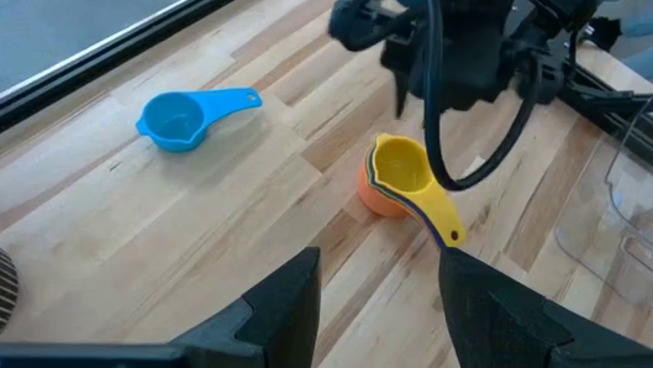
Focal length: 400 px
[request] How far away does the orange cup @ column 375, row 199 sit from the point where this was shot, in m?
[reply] 0.445
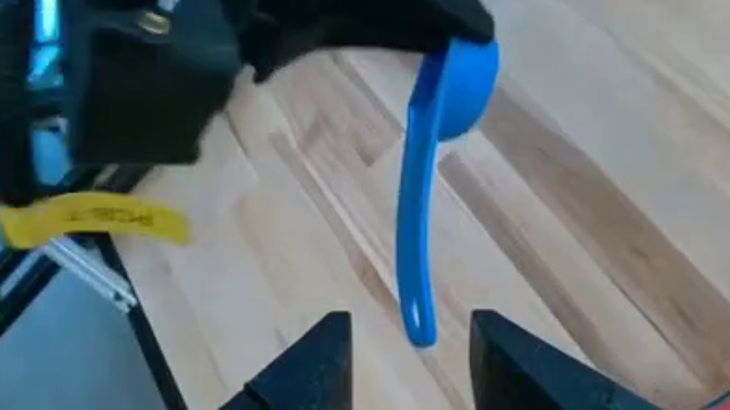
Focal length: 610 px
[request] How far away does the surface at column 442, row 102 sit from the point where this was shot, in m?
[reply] 0.213
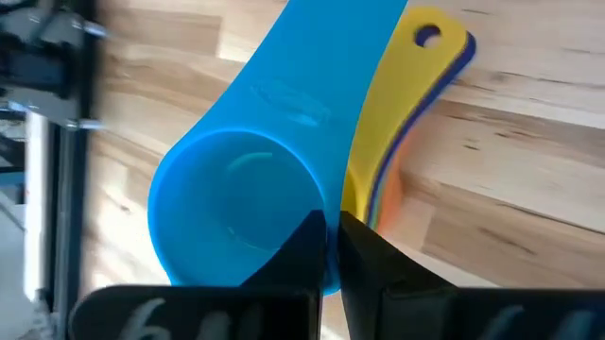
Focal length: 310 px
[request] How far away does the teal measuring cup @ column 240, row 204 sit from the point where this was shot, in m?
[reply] 0.123
